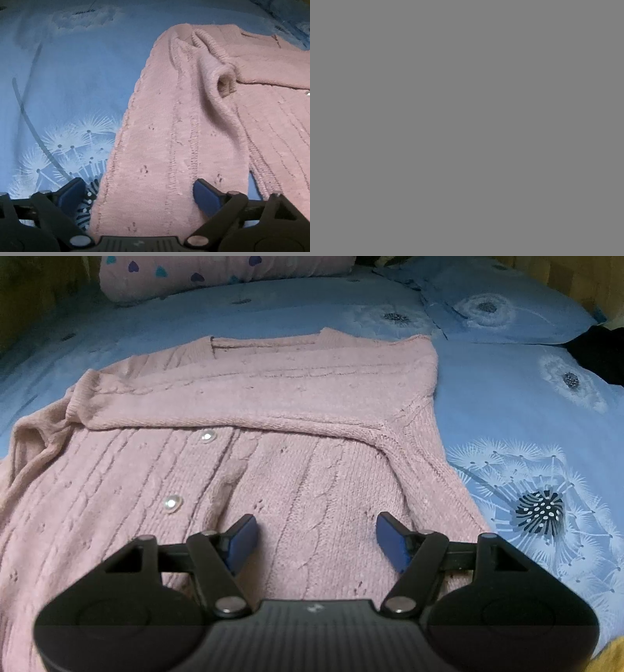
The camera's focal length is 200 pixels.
Of pixel column 259, row 115 and pixel column 264, row 57, the more remote from the camera is pixel column 264, row 57.
The blue bed at column 7, row 87 appears at a camera distance of 207 mm.
Pixel column 299, row 130 sits 218 mm from the camera.
Pixel column 7, row 165 sits 148 mm from the camera.
Looking at pixel column 108, row 98 and pixel column 273, row 68, the camera sits closer to pixel column 108, row 98.
